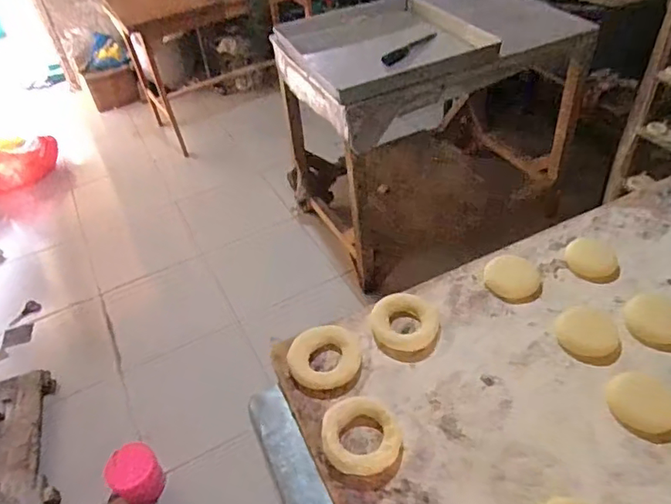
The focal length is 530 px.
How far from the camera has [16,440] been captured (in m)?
1.508

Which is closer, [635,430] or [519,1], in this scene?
[635,430]

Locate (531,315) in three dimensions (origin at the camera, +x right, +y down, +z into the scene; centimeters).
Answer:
(21.4, 7.0, 58.3)

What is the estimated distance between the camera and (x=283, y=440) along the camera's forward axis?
20.36 inches

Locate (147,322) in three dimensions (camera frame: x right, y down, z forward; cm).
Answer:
(-67.0, 25.1, 189.6)

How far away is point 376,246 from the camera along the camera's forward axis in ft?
5.724

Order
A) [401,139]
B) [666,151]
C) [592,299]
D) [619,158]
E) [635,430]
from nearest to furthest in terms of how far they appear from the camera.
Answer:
[635,430], [592,299], [666,151], [619,158], [401,139]

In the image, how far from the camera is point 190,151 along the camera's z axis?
276.4cm

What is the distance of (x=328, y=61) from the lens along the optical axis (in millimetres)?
1476

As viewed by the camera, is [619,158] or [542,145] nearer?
[619,158]

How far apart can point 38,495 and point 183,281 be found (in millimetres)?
813

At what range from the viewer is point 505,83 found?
204.6 centimetres

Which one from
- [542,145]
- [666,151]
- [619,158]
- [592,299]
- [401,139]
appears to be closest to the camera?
[592,299]

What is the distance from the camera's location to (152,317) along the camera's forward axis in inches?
75.27

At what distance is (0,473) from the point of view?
1428 millimetres

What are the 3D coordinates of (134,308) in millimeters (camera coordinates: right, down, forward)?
(-728, 206, 1932)

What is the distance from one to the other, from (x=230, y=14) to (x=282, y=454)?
7.876 feet

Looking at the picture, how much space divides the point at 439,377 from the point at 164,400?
1.361m

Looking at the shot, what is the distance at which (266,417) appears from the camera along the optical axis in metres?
0.532

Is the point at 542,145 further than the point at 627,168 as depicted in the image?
Yes

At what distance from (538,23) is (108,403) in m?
1.880

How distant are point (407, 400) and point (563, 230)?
31.6 centimetres

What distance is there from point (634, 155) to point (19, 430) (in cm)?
206.6
